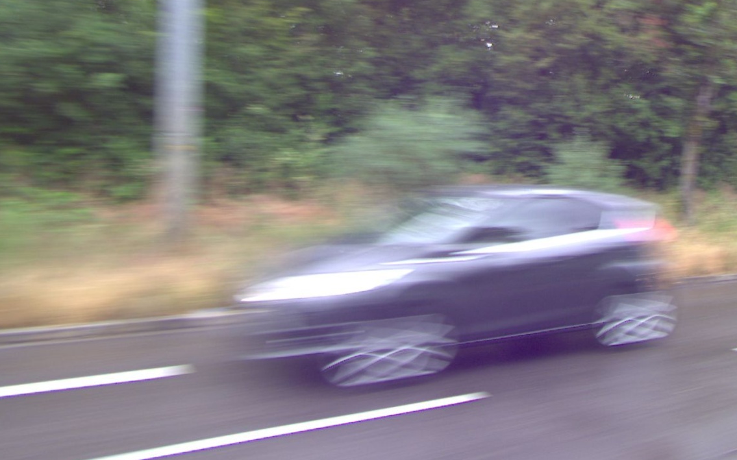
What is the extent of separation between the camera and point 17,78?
43.9 ft

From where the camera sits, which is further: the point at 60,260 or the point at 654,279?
the point at 60,260

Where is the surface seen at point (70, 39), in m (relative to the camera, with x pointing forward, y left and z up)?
(12.87, 5.51, 3.48)

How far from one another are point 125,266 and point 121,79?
9021 millimetres

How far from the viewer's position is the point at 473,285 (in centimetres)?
505

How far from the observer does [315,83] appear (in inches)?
679

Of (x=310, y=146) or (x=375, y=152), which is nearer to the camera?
(x=375, y=152)

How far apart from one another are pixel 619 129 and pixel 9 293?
17.2 metres

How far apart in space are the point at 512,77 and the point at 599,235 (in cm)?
1221

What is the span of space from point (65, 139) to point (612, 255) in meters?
12.1

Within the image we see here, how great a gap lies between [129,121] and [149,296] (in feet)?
28.0

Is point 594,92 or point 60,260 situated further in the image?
point 594,92

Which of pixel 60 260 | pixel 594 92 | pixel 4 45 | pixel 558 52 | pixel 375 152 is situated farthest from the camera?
pixel 594 92

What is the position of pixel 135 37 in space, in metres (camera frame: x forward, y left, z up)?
(13.37, 4.54, 3.70)

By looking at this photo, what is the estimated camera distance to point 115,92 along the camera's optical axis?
14.6 meters

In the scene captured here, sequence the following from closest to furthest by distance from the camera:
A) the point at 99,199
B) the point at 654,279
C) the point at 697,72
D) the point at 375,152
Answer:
the point at 654,279 < the point at 375,152 < the point at 697,72 < the point at 99,199

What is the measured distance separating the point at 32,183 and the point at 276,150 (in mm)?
4874

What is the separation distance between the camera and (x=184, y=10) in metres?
8.15

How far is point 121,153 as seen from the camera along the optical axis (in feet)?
45.1

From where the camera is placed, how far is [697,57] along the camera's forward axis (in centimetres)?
1097

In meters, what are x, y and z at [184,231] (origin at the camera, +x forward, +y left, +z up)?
(8.48, 2.25, 0.00)

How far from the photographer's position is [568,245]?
539cm

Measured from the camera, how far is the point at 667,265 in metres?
5.70
